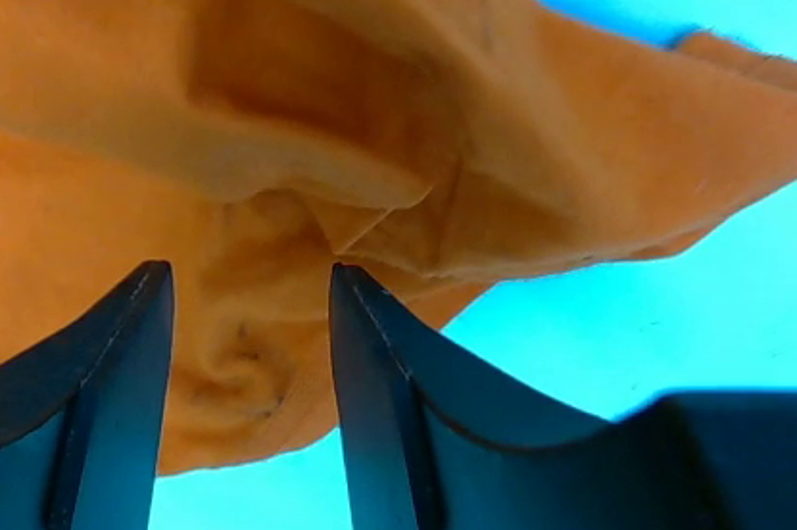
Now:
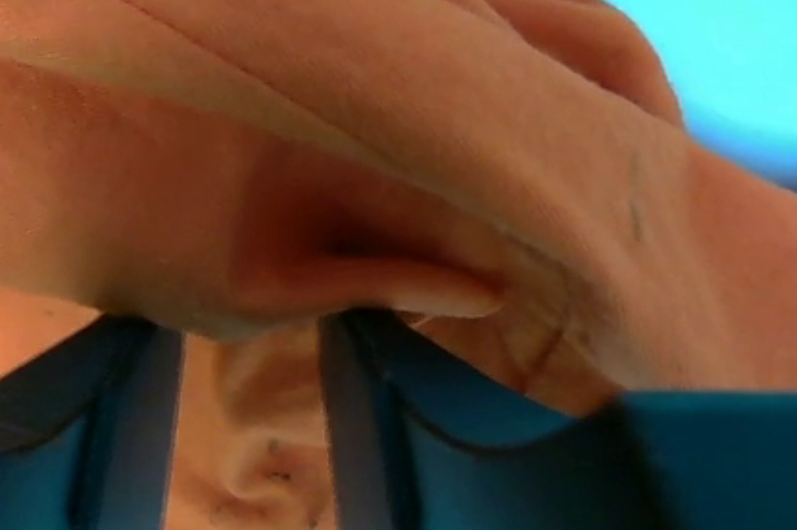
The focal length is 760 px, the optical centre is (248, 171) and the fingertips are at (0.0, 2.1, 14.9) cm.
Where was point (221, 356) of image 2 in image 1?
[193, 231]
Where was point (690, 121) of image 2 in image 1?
out of view
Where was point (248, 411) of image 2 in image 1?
[218, 286]
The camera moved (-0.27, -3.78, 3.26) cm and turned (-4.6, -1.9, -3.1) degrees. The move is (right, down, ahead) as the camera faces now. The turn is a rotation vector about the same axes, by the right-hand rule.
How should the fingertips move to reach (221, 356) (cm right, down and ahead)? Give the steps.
Match in image 1: (193, 231)
Lens distortion: small
Without the rotation = (193, 231) rotated by (4.6, 1.9, 3.1) degrees = (217, 167)
Shift in y = 167 - 356 = -189 px
Pixels from centre = 167 - 171 = -4 px
Depth = (focal length * move down - pixels from centre * move ahead) / shift = (760 * (-3.78) - (-4) * 3.26) / (-189) = (-2872.8 - (-13.04)) / (-189) = -2859.76 / (-189) = 15.1 cm
Right of the camera = (x - centre x) * depth / focal length = (221 - 248) * 15.1 / 760 = -0.5 cm
Down from the camera = (y - centre y) * depth / focal length = (356 - 171) * 15.1 / 760 = 3.7 cm
Offset = (right, down, depth) - fingertips = (-0.5, 3.7, 15.1) - (0.0, 2.1, 14.9) = (-0.5, 1.6, 0.2) cm
Between the fingers? maybe
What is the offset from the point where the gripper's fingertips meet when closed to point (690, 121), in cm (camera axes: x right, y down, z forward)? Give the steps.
Match in image 1: out of view, so can't triangulate
Depth by eye ~ 13.6 cm
Right of the camera = (x - centre x) * depth / focal length = (690 - 248) * 13.6 / 760 = 7.9 cm
Down from the camera = (y - centre y) * depth / focal length = (121 - 171) * 13.6 / 760 = -0.9 cm
Offset = (right, down, depth) - fingertips = (7.9, -0.9, 13.6) - (0.0, 2.1, 14.9) = (7.9, -3.0, -1.3) cm
Between the fingers? no
